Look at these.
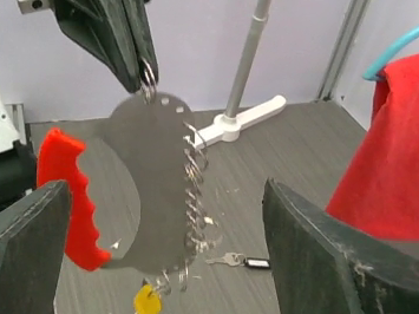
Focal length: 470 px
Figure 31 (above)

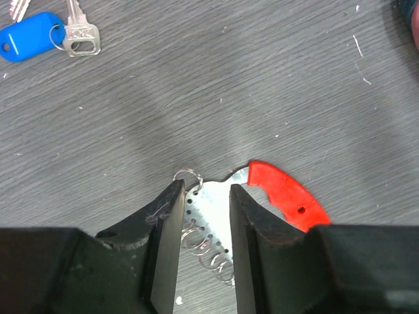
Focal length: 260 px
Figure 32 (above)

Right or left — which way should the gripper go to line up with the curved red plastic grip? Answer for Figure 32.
Right.
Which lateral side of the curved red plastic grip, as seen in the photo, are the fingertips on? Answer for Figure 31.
Right.
